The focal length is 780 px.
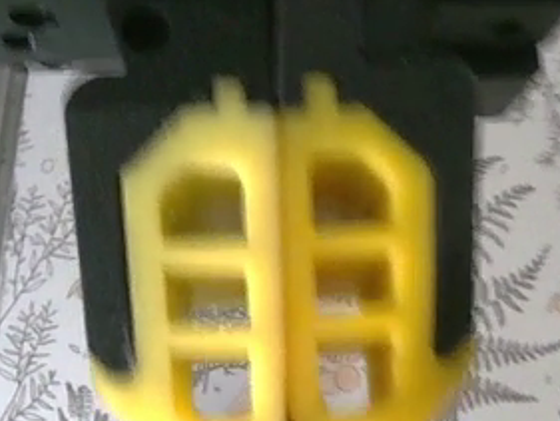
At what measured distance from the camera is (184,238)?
10.3 cm

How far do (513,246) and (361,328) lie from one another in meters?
0.26

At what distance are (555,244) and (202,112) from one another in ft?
0.91

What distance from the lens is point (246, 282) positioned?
0.327ft

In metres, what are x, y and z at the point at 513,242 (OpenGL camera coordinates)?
(0.103, -0.014, -0.340)

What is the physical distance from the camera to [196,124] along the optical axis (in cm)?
9.7

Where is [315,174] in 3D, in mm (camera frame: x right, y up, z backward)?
(5, 5, -101)

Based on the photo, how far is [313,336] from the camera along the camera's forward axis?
10.0 cm

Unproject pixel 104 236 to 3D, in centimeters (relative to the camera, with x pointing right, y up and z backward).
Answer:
(-2.2, -0.3, -10.0)

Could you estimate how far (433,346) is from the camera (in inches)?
4.06

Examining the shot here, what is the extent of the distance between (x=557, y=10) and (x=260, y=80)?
2.25 inches

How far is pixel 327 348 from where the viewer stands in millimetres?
102

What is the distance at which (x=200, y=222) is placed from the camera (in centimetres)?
10.8

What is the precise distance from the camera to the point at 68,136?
0.10 m

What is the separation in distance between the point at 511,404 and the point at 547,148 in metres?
0.12

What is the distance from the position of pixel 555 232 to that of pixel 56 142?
0.746 feet

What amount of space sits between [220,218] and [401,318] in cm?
2.8

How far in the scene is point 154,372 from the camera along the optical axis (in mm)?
101
